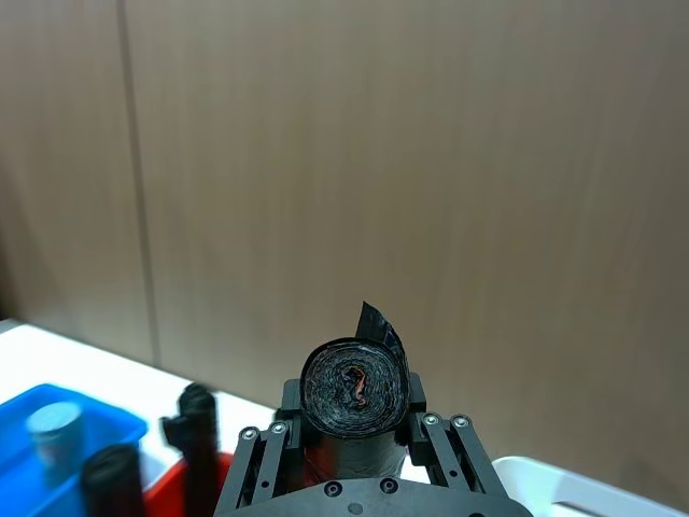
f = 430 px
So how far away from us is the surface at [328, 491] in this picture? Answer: 11.0 cm
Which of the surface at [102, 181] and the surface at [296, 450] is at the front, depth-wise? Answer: the surface at [296, 450]
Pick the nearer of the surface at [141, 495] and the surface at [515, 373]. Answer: the surface at [141, 495]
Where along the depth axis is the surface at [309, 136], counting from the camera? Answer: 47.8 cm
